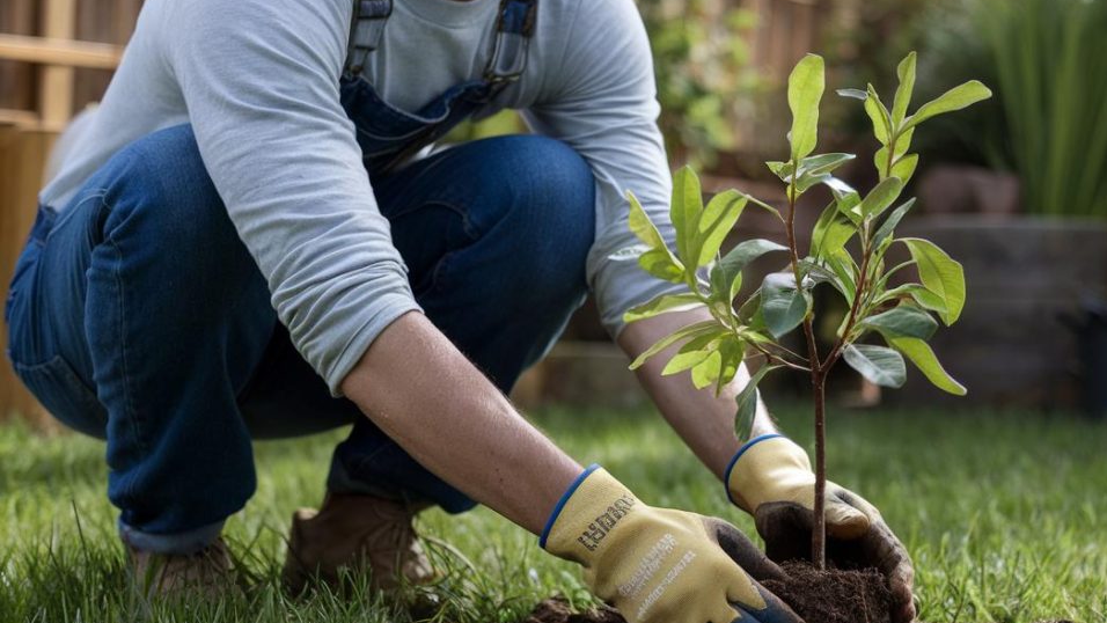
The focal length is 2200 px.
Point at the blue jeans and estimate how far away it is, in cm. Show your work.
Pixel: (218, 342)
Opposite edges: (22, 380), (589, 237)
Size in the image = √((589 - 22)² + (380 - 237)²) = 585 px
Actual size ≈ 53.9 cm
Distance from the camera = focal length · actual size / size in the image = 2200 · 53.9 / 585 = 202.7 cm
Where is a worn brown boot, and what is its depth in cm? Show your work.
Pixel: (356, 545)
Opposite edges: (290, 542), (424, 550)
Size in the image = √((424 - 290)² + (550 - 542)²) = 134 px
Actual size ≈ 13.0 cm
Distance from the camera = focal length · actual size / size in the image = 2200 · 13.0 / 134 = 213.4 cm
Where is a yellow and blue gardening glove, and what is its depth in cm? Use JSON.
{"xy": [680, 583], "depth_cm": 170.2}
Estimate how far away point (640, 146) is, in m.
2.126
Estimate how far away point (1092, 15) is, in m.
4.785
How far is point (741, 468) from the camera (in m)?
1.927
